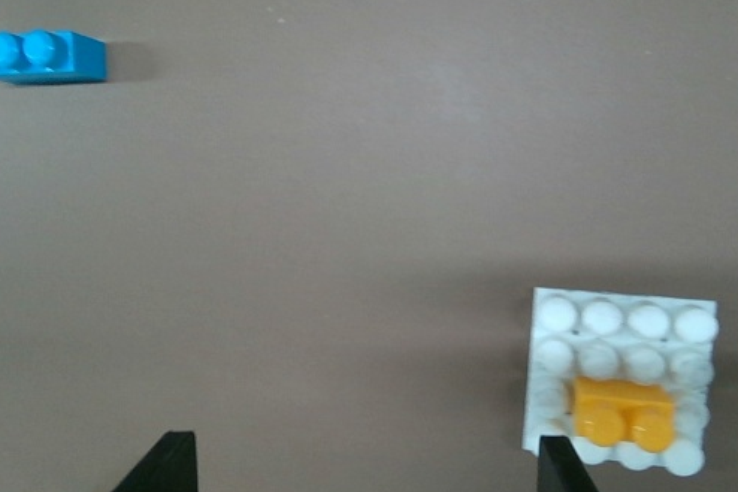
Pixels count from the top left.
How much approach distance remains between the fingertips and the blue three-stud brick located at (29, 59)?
0.297 m.
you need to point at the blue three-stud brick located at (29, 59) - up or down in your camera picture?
Up.
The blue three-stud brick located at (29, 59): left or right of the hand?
Left.
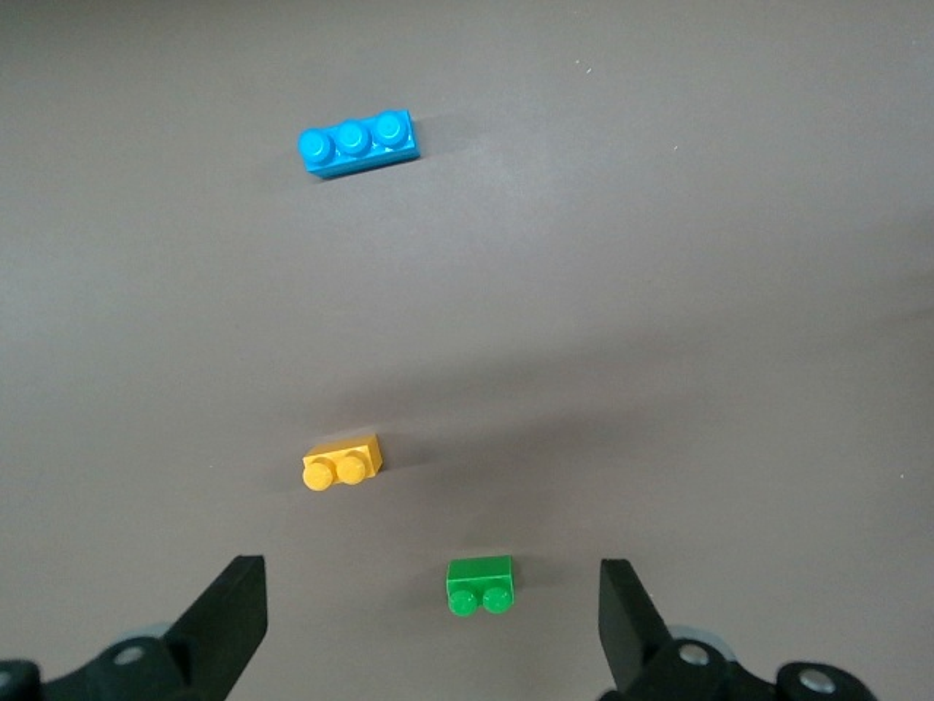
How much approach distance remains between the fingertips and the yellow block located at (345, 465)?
0.332 m.
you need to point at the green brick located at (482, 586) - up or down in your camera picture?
Down.
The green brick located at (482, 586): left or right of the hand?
Right.
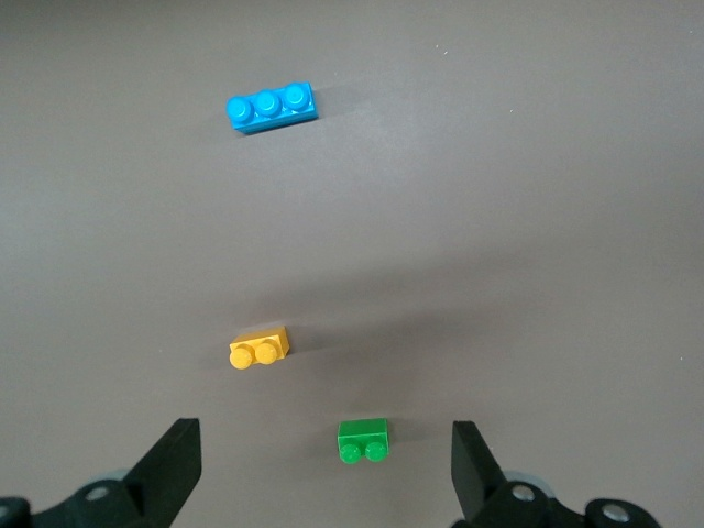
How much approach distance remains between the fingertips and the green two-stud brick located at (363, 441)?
0.353 m.
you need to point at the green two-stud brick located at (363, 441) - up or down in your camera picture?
Down.
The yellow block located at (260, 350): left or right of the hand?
Left.
